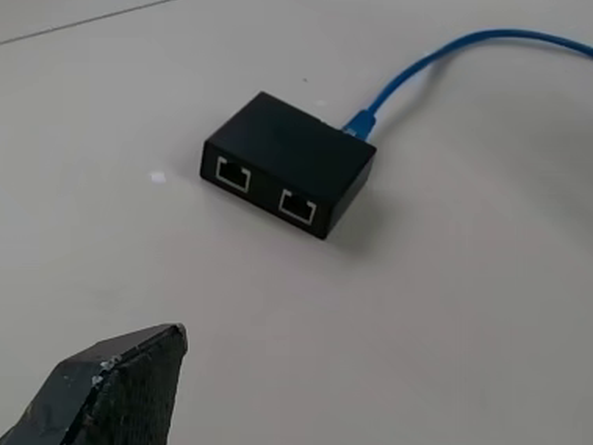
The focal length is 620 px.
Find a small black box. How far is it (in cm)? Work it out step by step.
Pixel: (274, 155)
Endpoints: (220, 127), (354, 196)
Size in pixels = sqrt((354 - 220)**2 + (196 - 127)**2) = 151 px
Physical size ~ 5.6 cm
Depth = focal length * physical size / size in pixels = 620 * 5.6 / 151 = 23.0 cm
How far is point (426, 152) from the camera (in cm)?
27.2
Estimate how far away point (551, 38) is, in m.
0.365
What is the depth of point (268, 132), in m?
0.234
